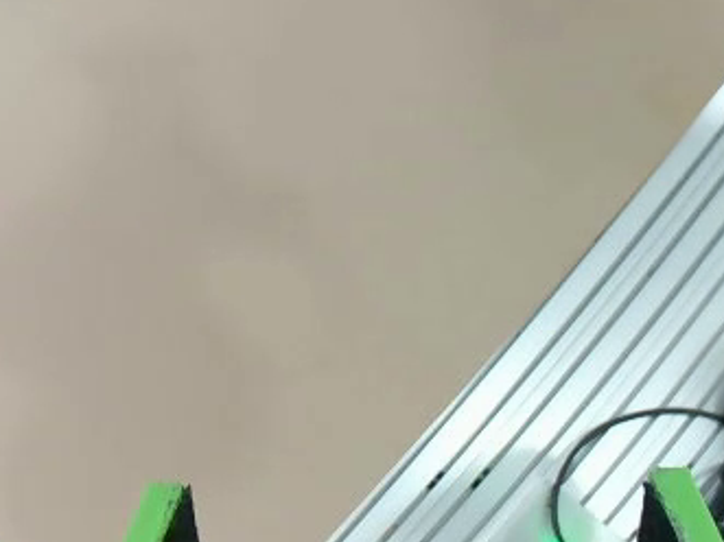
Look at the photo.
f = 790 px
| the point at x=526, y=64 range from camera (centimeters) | 57.1 |
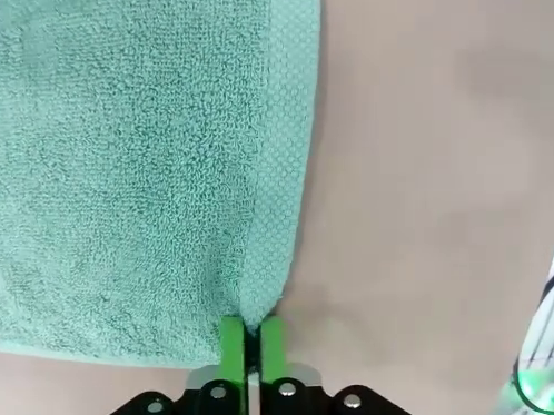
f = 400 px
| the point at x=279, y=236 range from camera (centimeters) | 13.4 |
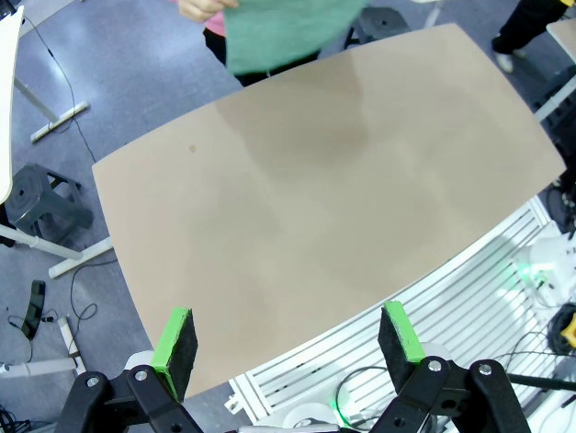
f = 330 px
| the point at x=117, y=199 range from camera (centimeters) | 71.9 |
